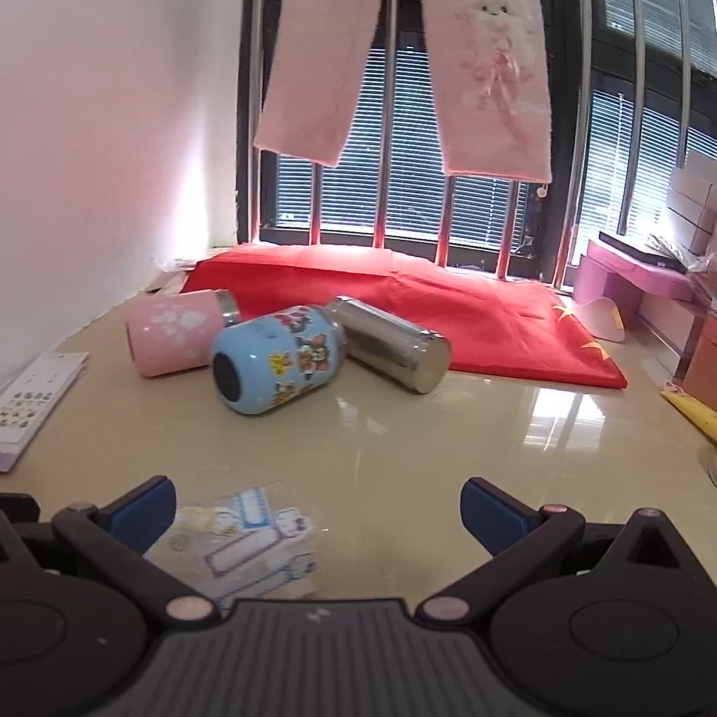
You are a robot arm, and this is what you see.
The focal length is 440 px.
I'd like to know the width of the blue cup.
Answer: It's about 7.6 cm across.
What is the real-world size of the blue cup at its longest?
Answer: 12.7 cm.
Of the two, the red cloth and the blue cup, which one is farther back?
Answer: Farther: the red cloth
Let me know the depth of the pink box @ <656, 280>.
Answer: Roughly 54.3 cm from the viewpoint.
